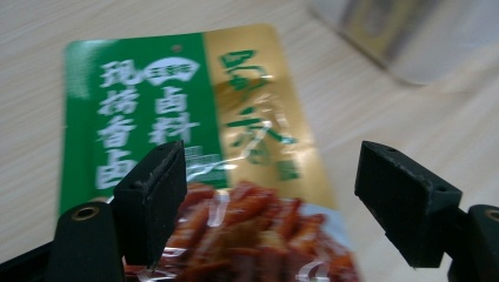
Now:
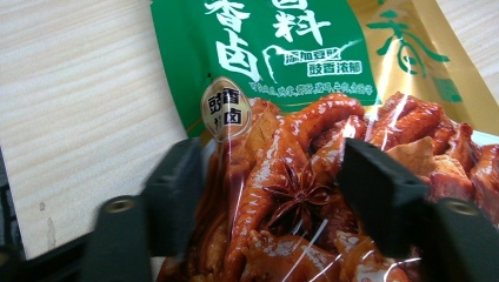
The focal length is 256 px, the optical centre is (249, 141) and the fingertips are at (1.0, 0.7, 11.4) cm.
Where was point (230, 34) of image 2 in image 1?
[111, 154]
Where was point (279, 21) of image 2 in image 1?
[153, 130]
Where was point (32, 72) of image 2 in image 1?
out of view
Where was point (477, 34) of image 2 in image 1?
[327, 112]
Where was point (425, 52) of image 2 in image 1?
[275, 139]
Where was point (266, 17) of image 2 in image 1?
[147, 125]
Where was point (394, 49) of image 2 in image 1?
[246, 143]
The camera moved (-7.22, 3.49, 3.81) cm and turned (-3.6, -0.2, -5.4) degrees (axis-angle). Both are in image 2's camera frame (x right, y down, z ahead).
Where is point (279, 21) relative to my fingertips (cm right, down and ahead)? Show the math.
In image 1: (153, 130)
Lens distortion: small
Corrected for the turn = (153, 130) rotated by (3.6, 0.2, 5.4) degrees = (156, 105)
Disparity in x = 156 - 279 = -123 px
Pixels from centre = 156 - 249 = -93 px
Depth = (focal length × move right - pixels from centre × move ahead) / disparity = (256 × (-7.22) - (-93) × 3.81) / (-123) = (-1848.32 - (-354.33)) / (-123) = -1493.99 / (-123) = 12.1 cm
Right of the camera = (x - centre x) × depth / focal length = (279 - 249) × 12.1 / 256 = 1.4 cm
Down from the camera = (y - centre y) × depth / focal length = (21 - 141) × 12.1 / 256 = -5.7 cm
Offset = (right, down, depth) - fingertips = (1.4, -5.7, 12.1) - (1.0, 0.7, 11.4) = (0.4, -6.4, 0.7) cm
Between the fingers? no
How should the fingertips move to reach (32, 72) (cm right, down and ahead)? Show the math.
In image 1: out of view, so can't triangulate
Depth ≈ 12.9 cm
Right of the camera ≈ -11.1 cm
Down from the camera ≈ -3.5 cm
Offset = (right, down, depth) - fingertips = (-11.1, -3.5, 12.9) - (1.0, 0.7, 11.4) = (-12.1, -4.2, 1.5) cm
Between the fingers? no
